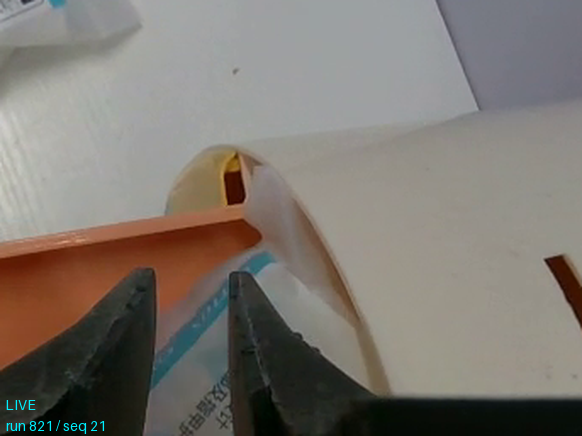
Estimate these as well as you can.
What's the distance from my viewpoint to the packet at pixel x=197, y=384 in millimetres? ~165 mm
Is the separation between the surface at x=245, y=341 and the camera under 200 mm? yes
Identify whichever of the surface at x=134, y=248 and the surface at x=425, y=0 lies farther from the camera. the surface at x=425, y=0
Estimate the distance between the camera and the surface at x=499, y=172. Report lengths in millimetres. ~193 mm
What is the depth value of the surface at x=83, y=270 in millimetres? ~184 mm
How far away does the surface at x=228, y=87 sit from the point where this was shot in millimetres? ~388 mm
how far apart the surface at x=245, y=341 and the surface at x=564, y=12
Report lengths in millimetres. ~315 mm
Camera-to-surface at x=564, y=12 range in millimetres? ~354 mm
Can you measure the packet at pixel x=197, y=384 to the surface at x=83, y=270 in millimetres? ~48 mm
